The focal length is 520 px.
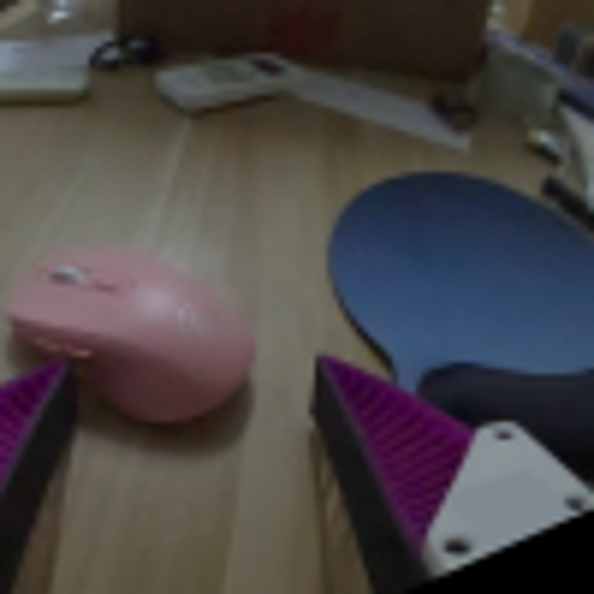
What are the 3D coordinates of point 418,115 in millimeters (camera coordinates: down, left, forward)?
(-162, -120, 461)

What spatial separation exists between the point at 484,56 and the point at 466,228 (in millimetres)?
373

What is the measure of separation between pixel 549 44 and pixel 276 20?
1933 millimetres

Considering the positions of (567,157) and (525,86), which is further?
(525,86)

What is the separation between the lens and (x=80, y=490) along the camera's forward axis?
0.173 metres

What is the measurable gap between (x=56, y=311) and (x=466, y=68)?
53.5 cm

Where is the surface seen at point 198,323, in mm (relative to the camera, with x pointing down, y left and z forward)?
(11, 37, 200)

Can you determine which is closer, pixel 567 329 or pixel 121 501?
pixel 121 501

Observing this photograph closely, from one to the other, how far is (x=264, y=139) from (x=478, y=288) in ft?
0.636

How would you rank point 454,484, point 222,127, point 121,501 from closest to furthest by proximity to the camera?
point 454,484, point 121,501, point 222,127

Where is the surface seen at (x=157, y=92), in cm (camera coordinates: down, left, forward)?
(-17.3, 11.7, 40.6)

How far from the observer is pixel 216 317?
0.208 m

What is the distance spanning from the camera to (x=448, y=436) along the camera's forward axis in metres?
0.120

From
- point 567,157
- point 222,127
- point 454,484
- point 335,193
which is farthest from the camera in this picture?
point 567,157

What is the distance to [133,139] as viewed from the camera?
34.5 centimetres

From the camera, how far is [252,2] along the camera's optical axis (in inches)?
17.84

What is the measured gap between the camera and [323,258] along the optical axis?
0.295 m

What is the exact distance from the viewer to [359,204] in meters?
0.332

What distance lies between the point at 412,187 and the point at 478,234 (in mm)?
61

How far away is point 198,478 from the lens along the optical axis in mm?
190

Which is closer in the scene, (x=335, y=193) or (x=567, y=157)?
(x=335, y=193)

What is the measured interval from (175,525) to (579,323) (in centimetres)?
24.9

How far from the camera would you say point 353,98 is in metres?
0.464
